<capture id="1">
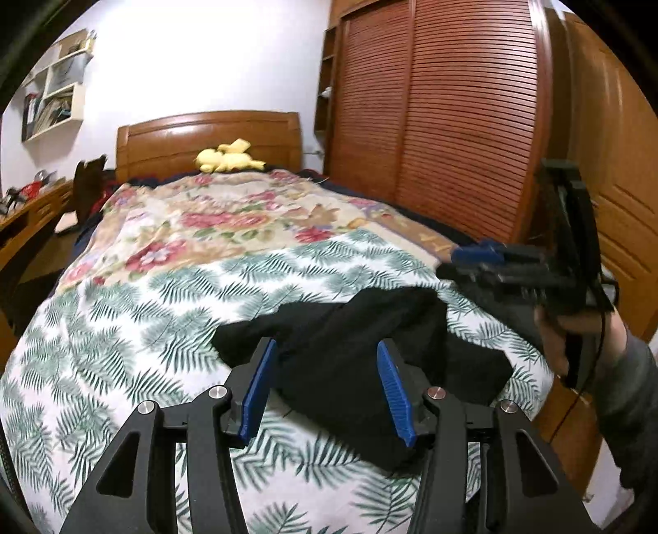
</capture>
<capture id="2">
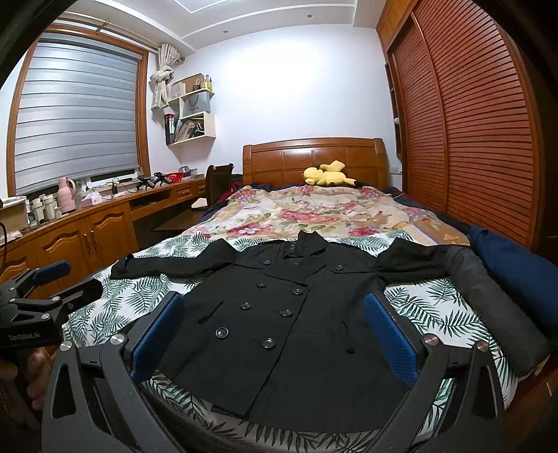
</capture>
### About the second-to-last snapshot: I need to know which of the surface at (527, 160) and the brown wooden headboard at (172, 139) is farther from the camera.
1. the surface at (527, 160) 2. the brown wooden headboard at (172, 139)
2

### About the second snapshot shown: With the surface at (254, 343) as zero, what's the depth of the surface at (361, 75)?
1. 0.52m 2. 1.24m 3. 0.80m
2

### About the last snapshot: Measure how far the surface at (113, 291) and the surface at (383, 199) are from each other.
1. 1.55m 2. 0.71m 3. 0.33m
1

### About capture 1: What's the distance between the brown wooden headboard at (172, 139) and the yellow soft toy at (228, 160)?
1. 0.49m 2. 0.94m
1

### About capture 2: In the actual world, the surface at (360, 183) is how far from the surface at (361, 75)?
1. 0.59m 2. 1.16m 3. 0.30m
2

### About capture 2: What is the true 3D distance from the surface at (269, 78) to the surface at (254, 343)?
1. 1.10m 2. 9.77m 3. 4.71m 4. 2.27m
4

